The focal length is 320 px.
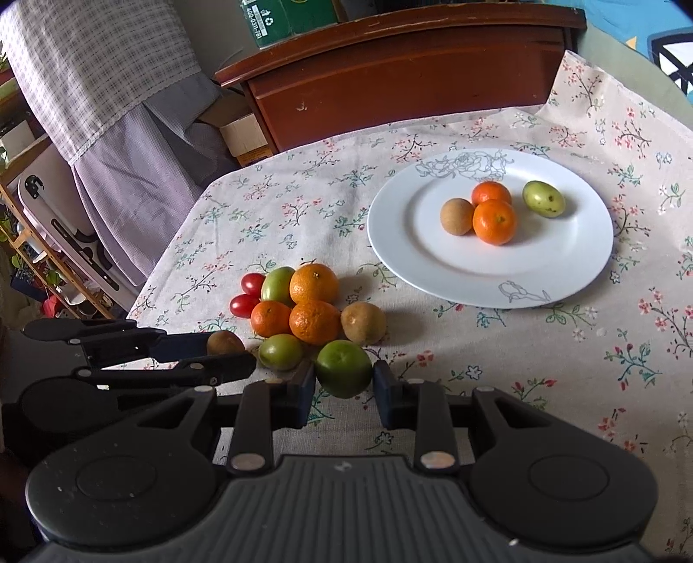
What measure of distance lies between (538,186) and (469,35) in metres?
0.234

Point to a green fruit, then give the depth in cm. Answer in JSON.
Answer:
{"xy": [543, 198], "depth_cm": 20.4}

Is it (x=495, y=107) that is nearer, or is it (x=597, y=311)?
(x=597, y=311)

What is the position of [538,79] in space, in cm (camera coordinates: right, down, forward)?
(25.4, -27.6, 29.2)

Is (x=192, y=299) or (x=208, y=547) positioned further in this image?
(x=192, y=299)

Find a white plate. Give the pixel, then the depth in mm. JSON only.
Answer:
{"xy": [563, 269], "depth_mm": 178}

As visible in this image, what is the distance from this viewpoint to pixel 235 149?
57.0 centimetres

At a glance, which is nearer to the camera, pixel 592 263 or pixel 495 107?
pixel 592 263

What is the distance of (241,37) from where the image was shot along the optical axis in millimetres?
609

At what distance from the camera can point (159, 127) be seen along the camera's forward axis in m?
0.482

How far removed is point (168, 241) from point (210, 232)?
32.6 cm

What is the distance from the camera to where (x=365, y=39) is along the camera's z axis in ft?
0.957

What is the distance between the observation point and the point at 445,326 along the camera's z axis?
0.634ft

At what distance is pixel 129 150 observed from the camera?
0.482 meters

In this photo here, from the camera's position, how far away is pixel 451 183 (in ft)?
0.927

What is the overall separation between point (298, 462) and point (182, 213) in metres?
0.652

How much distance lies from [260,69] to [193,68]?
369 mm

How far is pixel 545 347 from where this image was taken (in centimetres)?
16.0

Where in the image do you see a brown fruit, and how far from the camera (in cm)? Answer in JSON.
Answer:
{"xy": [456, 216], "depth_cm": 22.1}

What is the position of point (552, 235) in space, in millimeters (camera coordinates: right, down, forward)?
(158, -42, 204)
